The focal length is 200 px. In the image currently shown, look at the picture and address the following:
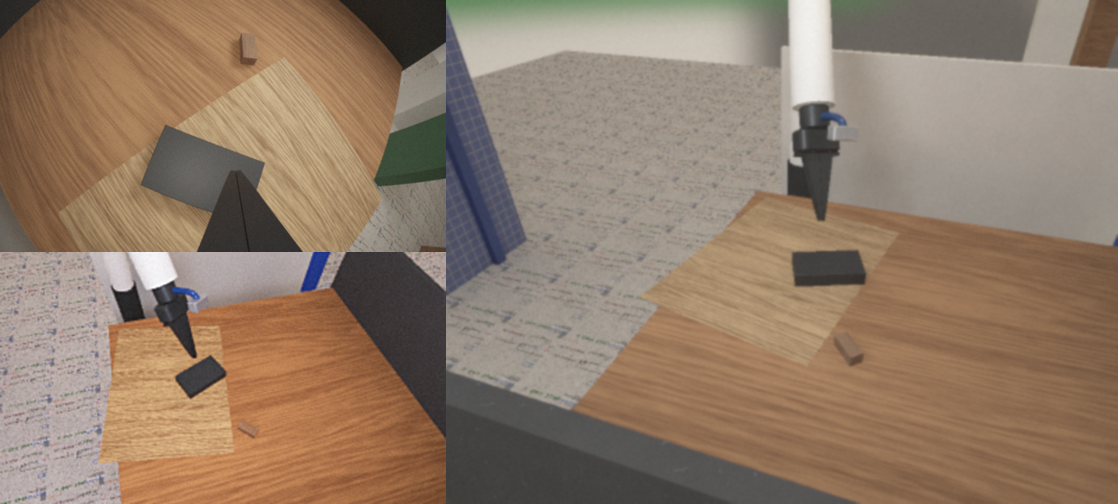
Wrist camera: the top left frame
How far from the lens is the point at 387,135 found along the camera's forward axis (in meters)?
0.332

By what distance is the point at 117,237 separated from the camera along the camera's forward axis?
208 millimetres

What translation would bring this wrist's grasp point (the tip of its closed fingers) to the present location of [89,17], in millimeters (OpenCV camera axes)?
(-276, -256, 151)

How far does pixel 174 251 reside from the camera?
0.712 ft

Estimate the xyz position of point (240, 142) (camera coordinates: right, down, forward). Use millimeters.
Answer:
(24, 23, 272)

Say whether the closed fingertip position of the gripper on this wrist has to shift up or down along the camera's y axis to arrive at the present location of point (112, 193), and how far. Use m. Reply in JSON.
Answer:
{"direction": "down", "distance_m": 0.050}

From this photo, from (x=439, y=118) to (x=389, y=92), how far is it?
1.072m

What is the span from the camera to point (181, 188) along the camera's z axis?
21.7 centimetres

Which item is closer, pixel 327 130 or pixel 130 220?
pixel 130 220

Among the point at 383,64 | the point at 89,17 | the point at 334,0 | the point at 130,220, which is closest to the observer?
the point at 130,220

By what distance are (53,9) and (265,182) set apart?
57.6 cm

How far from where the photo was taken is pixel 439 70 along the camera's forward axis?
88.3 cm

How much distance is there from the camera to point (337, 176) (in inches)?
11.14

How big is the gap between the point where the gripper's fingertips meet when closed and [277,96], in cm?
20.0

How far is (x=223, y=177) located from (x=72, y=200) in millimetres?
217

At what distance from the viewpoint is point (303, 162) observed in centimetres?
27.9

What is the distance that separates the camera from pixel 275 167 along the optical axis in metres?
0.270

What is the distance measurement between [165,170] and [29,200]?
0.817 ft

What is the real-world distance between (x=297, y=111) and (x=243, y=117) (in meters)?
0.091

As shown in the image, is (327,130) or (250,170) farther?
(327,130)

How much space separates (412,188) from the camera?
3.877 ft

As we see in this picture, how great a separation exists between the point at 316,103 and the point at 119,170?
0.324 m

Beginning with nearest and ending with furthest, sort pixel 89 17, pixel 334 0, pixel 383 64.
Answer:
pixel 89 17 < pixel 383 64 < pixel 334 0

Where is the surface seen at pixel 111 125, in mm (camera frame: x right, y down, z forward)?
(-156, 0, 248)

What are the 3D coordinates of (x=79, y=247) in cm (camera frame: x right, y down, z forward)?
(-20.1, 17.0, 19.1)

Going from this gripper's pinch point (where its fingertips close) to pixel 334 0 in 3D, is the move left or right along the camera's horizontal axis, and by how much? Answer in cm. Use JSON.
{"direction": "right", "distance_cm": 32.1}
